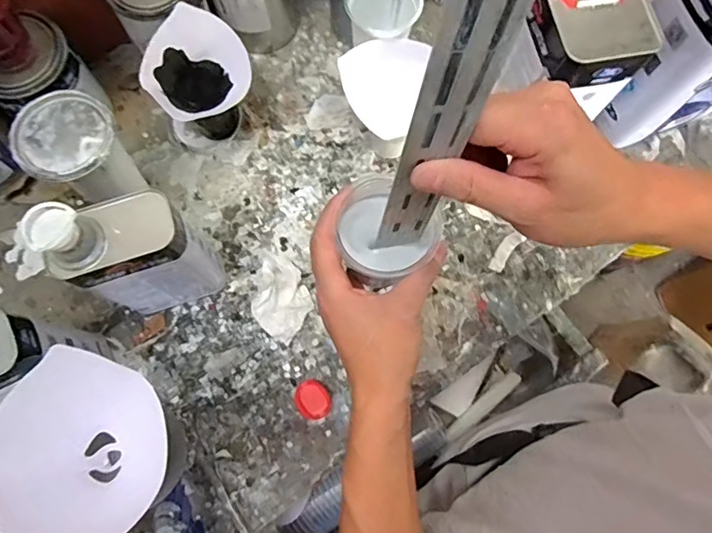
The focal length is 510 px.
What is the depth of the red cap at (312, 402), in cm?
58.5
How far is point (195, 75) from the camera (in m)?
0.571
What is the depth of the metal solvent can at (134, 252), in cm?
51.9
